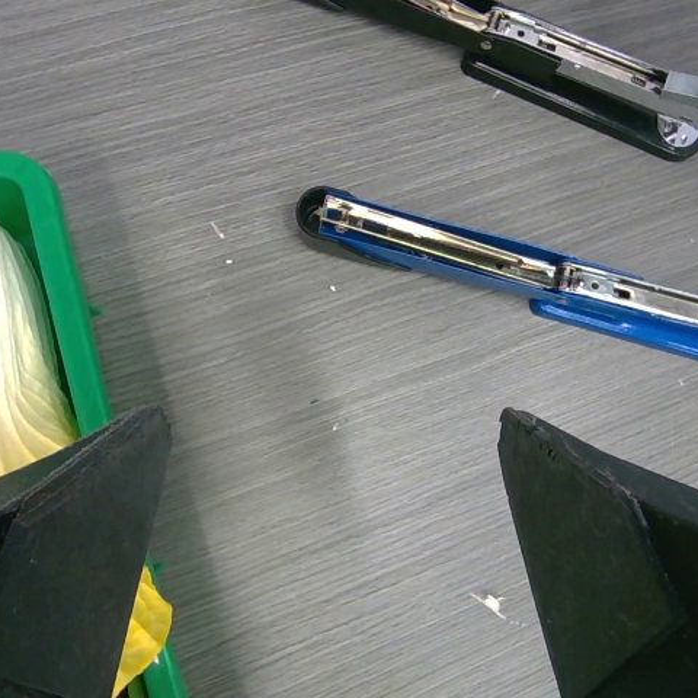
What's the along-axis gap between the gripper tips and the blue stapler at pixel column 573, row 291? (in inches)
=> Approx. 5.1 in
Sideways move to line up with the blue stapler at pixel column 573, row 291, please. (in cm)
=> Right: 12.3 cm
